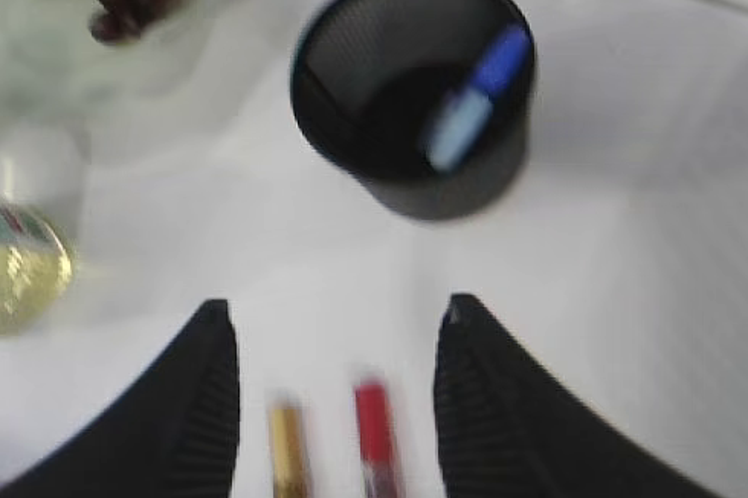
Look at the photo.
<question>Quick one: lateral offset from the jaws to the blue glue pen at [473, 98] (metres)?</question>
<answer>0.050 metres right</answer>
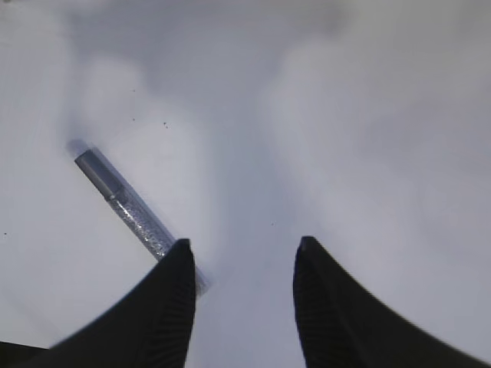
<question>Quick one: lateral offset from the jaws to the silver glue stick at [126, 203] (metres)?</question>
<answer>0.073 metres left</answer>
